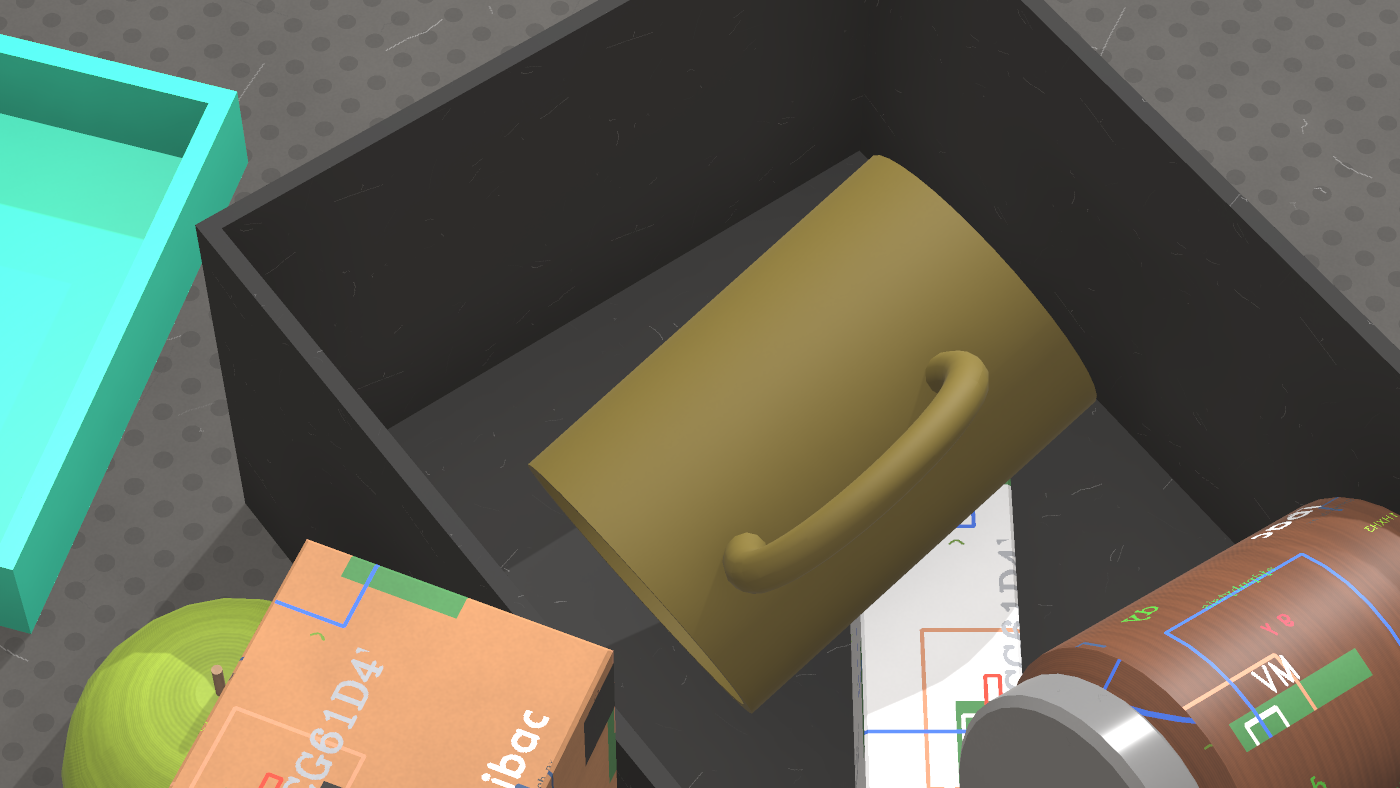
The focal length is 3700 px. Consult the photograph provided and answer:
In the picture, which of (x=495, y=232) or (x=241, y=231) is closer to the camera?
(x=241, y=231)

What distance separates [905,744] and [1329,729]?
0.355 ft

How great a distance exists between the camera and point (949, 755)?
853mm

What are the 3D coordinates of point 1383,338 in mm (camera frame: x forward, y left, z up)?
(833, -154, 13)

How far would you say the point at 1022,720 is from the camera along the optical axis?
31.27 inches

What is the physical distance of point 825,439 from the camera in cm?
83.8

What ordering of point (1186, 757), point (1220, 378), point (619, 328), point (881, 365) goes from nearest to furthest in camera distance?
point (1186, 757), point (881, 365), point (1220, 378), point (619, 328)

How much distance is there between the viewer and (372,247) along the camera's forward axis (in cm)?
89.2

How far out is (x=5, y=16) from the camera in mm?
1037

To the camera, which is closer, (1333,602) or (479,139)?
(1333,602)

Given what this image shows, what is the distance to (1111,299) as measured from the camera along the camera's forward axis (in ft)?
3.043

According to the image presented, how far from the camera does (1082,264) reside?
0.931 m

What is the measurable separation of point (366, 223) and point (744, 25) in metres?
0.113

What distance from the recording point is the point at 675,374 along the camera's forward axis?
853mm

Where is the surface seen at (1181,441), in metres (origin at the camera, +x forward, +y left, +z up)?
(0.935, -0.122, -0.012)

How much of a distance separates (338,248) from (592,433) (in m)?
0.081

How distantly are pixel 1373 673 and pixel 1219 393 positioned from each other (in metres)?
0.121
